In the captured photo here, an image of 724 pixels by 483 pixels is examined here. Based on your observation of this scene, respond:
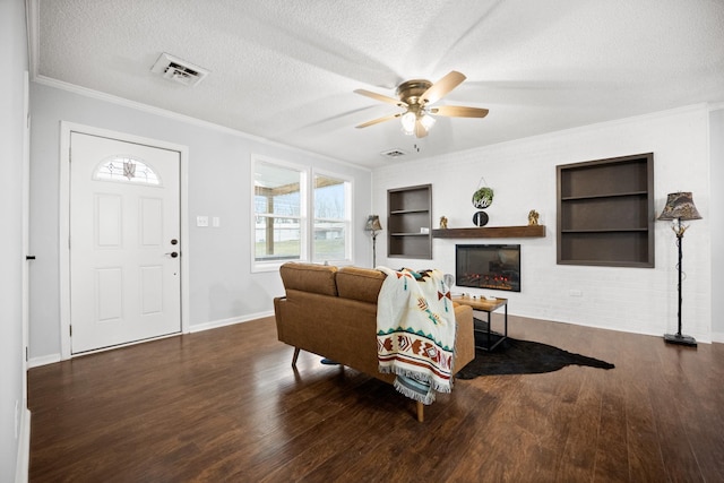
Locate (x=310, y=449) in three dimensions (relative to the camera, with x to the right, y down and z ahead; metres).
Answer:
(-0.27, 1.10, 1.67)

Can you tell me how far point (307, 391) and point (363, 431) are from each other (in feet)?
2.05

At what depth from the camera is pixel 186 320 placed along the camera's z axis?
12.2ft

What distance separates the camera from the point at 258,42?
2.34m

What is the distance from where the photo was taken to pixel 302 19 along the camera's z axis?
2.11 meters

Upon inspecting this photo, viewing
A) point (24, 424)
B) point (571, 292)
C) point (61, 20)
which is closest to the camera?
point (24, 424)

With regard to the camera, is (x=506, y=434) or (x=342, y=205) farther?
(x=342, y=205)

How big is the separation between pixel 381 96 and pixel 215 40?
130 cm

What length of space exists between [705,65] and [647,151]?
1279 millimetres

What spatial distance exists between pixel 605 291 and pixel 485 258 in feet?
5.06

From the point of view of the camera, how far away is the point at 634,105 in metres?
3.46

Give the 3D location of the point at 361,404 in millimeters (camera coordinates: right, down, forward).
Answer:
(-4, 1099, 2131)

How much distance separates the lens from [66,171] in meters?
2.94

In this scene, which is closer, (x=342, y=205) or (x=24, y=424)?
(x=24, y=424)

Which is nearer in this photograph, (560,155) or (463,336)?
(463,336)

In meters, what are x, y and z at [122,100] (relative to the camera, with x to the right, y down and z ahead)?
(-2.45, -1.45, 3.23)

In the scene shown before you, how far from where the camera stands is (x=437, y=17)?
2.07 m

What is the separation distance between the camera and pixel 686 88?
121 inches

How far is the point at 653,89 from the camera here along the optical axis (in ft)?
10.1

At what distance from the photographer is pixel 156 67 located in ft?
8.64

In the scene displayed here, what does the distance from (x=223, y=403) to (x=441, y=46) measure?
299 cm

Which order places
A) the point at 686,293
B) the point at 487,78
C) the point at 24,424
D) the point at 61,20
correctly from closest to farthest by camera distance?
1. the point at 24,424
2. the point at 61,20
3. the point at 487,78
4. the point at 686,293

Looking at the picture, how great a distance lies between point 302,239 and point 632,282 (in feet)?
14.8
